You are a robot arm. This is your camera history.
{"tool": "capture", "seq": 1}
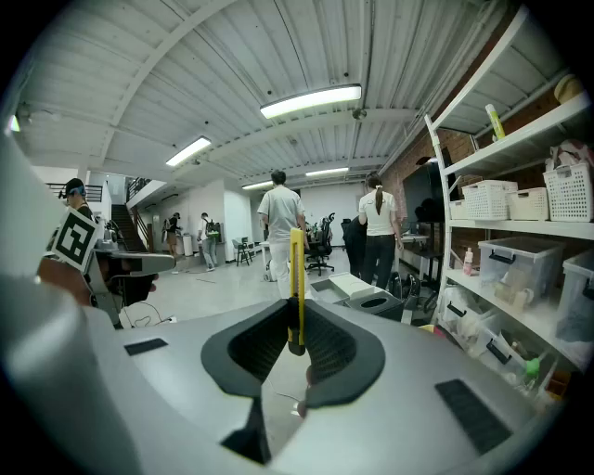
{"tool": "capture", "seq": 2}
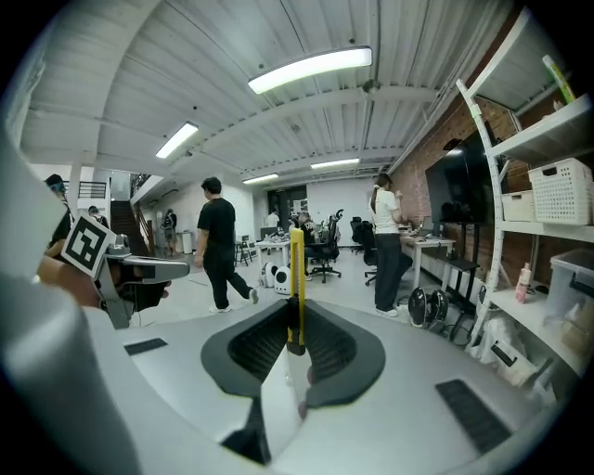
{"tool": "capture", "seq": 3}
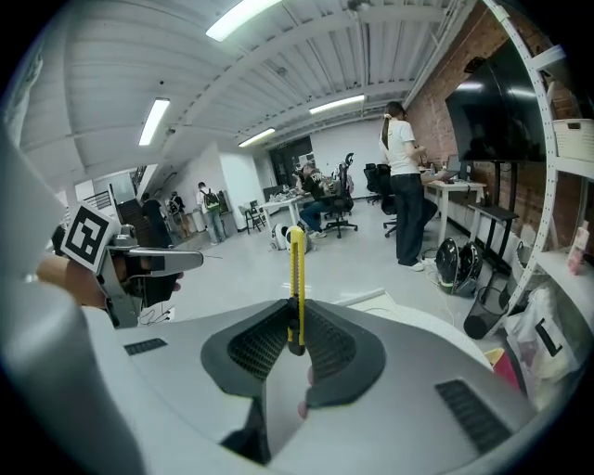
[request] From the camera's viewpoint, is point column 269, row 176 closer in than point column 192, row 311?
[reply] No.
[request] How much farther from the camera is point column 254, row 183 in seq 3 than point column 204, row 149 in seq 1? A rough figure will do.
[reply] 2.0 meters.
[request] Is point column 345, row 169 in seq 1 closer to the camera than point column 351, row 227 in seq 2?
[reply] Yes.
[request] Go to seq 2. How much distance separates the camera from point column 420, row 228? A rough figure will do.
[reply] About 2.0 meters.
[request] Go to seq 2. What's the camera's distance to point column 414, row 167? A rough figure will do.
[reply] About 2.3 meters.
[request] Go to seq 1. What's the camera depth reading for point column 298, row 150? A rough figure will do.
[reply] About 3.2 meters.
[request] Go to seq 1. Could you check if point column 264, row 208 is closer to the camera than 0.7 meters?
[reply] No.
